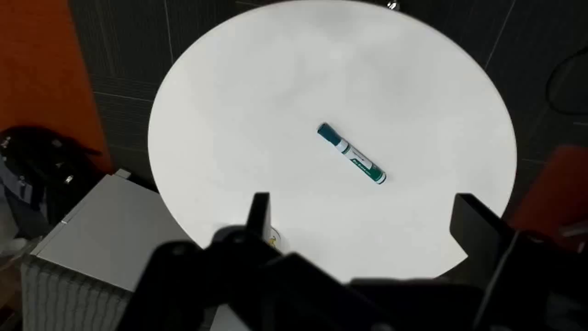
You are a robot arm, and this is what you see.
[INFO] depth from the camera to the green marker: 50.4 cm
